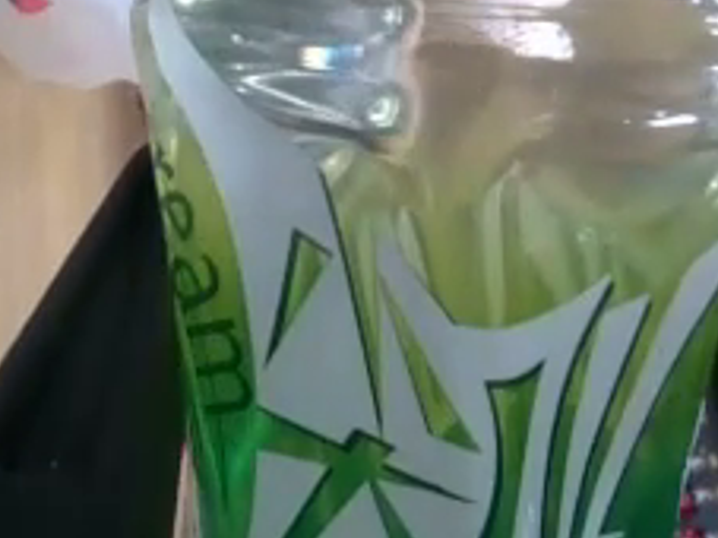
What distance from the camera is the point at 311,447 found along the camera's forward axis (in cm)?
9.3

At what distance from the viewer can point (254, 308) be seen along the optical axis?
0.294ft

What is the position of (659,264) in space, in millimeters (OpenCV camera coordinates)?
(26, 0, 87)

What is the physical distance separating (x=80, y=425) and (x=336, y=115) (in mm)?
34

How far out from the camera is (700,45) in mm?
84

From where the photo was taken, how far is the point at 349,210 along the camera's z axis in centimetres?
8.4

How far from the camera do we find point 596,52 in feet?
0.270

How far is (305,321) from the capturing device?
0.089 m

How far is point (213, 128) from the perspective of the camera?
8.6cm

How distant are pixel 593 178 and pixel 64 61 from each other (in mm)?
244

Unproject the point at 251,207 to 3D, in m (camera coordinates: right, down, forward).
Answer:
(-0.009, -0.005, 0.086)

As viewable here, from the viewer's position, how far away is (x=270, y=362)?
0.091 metres

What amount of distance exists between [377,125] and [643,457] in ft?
0.131

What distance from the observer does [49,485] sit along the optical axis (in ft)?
0.263

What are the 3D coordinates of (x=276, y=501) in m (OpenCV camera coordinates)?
(-0.007, 0.021, 0.096)
